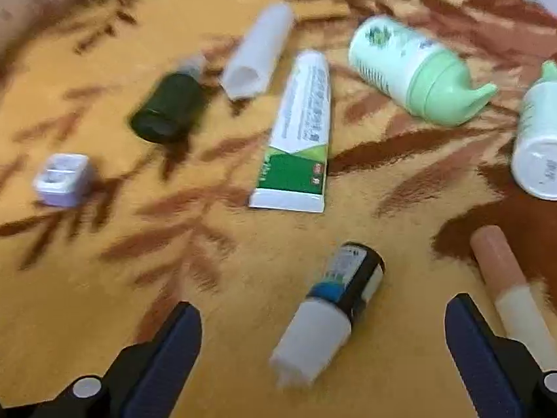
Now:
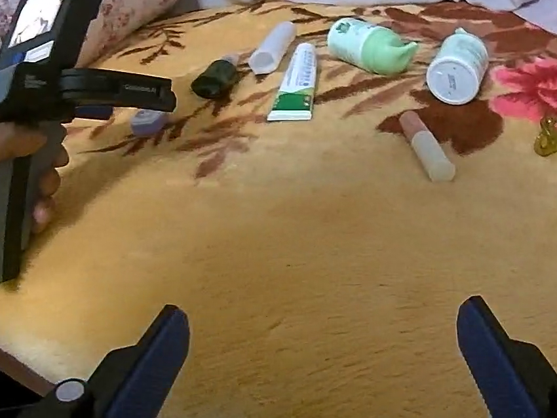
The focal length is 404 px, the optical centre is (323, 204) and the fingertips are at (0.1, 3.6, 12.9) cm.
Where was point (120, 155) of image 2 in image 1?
[19, 265]
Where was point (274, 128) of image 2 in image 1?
[263, 226]
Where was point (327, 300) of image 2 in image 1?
out of view
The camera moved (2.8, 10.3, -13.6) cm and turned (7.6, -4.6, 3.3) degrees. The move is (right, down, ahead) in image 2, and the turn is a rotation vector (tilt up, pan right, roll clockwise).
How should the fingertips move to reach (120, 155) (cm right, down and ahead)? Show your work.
Match in image 1: (19, 265)
Lens distortion: too large to triangulate
Depth ≈ 31.2 cm
Right of the camera ≈ -17.3 cm
Down from the camera ≈ -4.1 cm
Offset = (right, down, depth) - fingertips = (-17.3, -4.1, 31.2) - (0.1, 3.6, 12.9) = (-17.4, -7.7, 18.3) cm
Between the fingers? no
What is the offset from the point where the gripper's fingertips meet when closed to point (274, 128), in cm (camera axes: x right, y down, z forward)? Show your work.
Match in image 1: (263, 226)
Lens distortion: small
Without the rotation = (263, 226) rotated by (-7.6, 4.6, -3.3) degrees = (298, 283)
Disparity in y = 283 - 128 = 155 px
Pixels from centre = 283 - 204 = 79 px
Depth = (focal length · move down - pixels from centre · move ahead) / disparity = (404 · 10.3 - 79 · (-13.6)) / 155 = (4161.2 - (-1074.4)) / 155 = 5235.6 / 155 = 33.8 cm
Right of the camera = (x - centre x) · depth / focal length = (274 - 323) · 33.8 / 404 = -4.1 cm
Down from the camera = (y - centre y) · depth / focal length = (128 - 204) · 33.8 / 404 = -6.4 cm
Offset = (right, down, depth) - fingertips = (-4.1, -6.4, 33.8) - (0.1, 3.6, 12.9) = (-4.2, -10.0, 20.9) cm
Between the fingers? no
